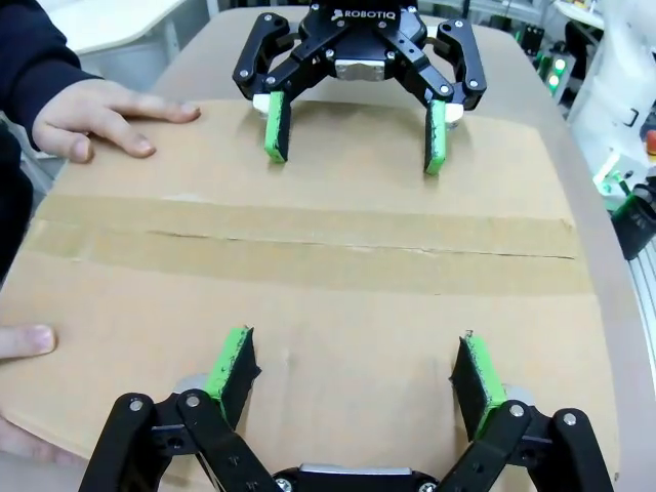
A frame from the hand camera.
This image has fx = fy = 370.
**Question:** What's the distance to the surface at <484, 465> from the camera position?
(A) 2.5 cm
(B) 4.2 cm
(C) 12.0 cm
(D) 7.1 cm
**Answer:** (D)

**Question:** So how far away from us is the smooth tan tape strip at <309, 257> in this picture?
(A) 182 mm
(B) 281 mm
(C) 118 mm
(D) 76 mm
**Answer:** (A)

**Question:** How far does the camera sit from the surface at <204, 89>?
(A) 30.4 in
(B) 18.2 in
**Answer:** (B)

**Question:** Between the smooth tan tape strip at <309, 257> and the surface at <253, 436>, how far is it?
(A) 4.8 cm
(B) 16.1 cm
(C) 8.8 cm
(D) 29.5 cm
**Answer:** (C)

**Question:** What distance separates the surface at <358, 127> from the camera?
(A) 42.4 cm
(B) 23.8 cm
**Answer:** (B)

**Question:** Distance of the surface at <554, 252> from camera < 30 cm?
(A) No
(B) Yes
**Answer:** (B)

